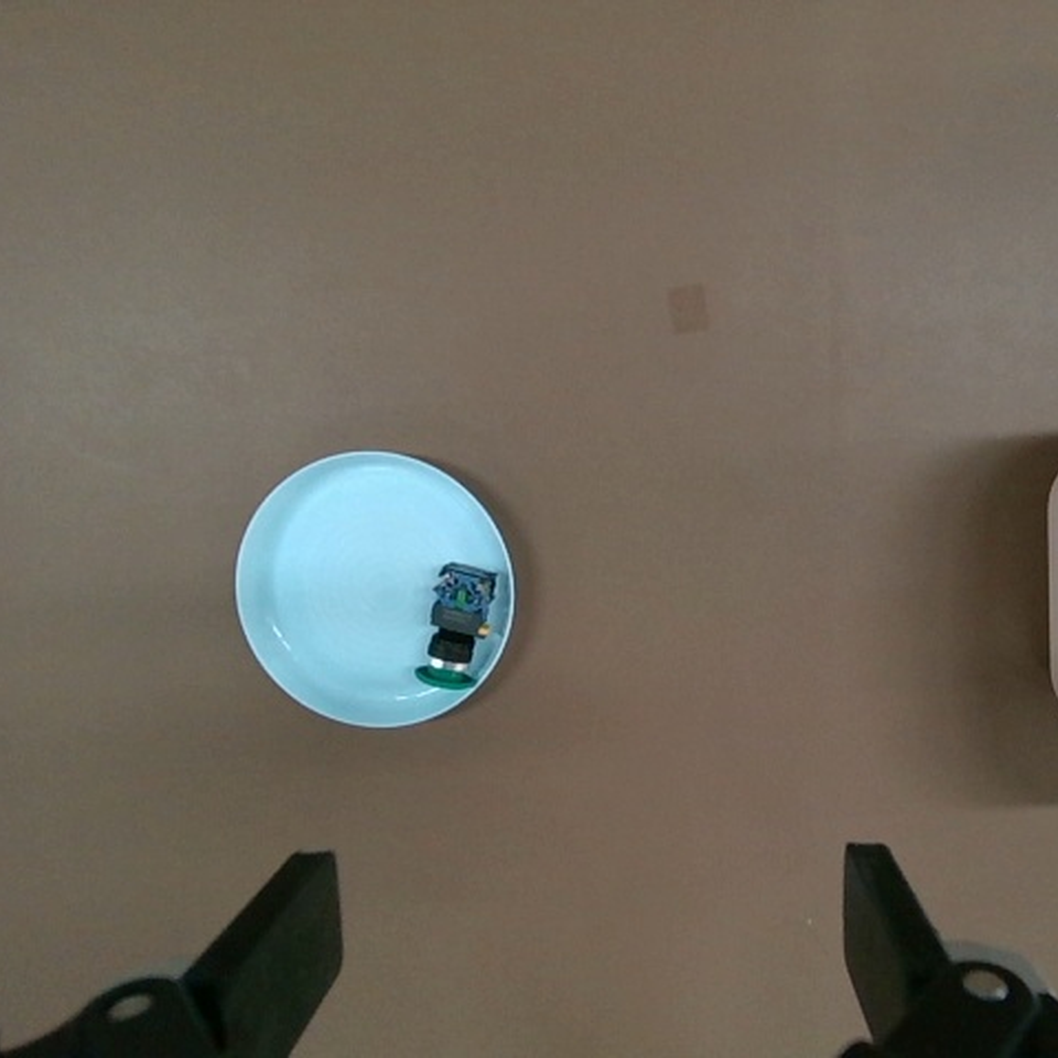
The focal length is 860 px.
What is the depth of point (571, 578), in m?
0.574
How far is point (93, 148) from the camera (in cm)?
54.4
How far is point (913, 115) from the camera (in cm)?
53.4
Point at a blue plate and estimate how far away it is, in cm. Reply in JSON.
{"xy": [325, 596], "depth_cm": 57.6}
